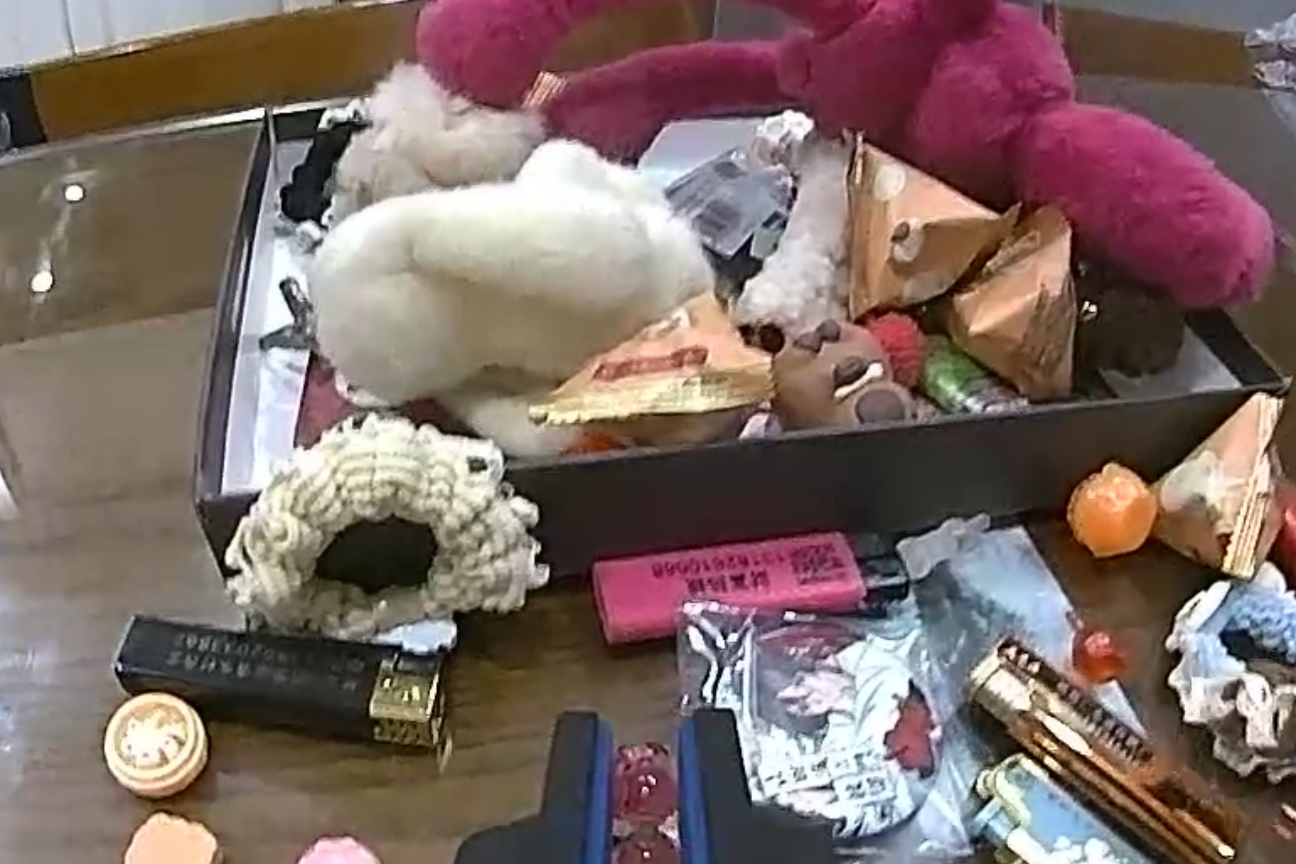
Would a person carrying the white fluffy plush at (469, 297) over to the large magenta plush toy have to move it toward the right or the left side of the photo?
(1) right (2) left
=> (1)
The cream knitted scrunchie doesn't move. Which direction in the frame, up or down, does the white fluffy plush have to travel to reach it?
(1) up (2) down
=> (2)
If you start at the dark tray at (900, 479) and move toward the white fluffy plush in the picture, do you go down or up?
(1) down (2) up
=> (2)
